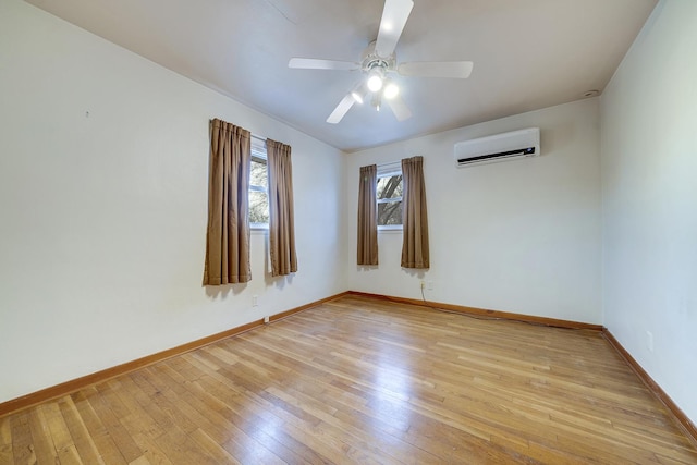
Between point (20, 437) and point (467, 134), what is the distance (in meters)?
4.73

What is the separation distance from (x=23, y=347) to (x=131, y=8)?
2310mm

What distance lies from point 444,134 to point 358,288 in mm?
2861

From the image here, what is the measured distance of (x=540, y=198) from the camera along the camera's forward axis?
301 centimetres

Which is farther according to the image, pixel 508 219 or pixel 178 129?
pixel 508 219

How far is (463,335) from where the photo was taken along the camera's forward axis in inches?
105

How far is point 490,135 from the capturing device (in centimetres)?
324

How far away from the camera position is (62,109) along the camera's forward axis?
174 cm

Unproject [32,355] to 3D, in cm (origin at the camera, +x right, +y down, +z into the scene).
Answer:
(-205, 80, 160)

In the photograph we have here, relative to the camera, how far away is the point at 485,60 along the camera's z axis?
2.13 meters

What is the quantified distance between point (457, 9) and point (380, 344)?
2749 mm

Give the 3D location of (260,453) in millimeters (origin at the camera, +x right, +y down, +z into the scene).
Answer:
(-436, 1098, 1229)

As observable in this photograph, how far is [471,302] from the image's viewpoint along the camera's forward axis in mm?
3434

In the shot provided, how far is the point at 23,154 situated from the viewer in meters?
1.59

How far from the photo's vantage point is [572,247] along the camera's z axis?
9.31ft

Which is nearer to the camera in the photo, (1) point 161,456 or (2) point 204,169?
(1) point 161,456

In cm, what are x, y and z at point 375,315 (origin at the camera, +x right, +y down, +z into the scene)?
(37, 113, 339)

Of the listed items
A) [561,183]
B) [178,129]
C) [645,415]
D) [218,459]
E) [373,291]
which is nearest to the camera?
[218,459]

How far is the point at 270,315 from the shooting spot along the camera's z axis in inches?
124

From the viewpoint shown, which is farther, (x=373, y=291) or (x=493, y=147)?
(x=373, y=291)

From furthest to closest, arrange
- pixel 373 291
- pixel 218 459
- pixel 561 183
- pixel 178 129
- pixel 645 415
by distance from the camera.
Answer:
pixel 373 291
pixel 561 183
pixel 178 129
pixel 645 415
pixel 218 459

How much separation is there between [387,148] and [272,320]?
318 centimetres

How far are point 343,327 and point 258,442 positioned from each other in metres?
1.71
